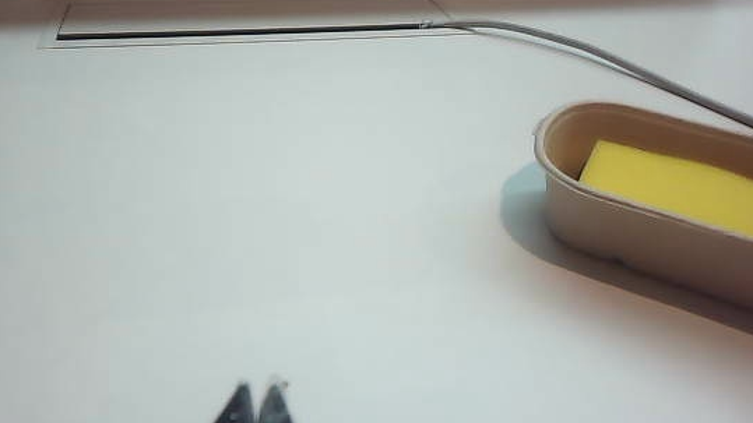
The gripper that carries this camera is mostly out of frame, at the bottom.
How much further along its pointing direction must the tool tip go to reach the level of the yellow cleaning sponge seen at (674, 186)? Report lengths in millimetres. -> 227mm
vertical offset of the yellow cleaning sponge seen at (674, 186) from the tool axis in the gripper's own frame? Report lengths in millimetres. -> 98mm down
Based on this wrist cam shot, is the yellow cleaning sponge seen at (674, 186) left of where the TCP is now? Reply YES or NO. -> NO
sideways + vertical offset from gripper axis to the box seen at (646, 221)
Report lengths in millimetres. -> 159mm right, 90mm down
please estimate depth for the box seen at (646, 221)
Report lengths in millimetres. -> 298mm
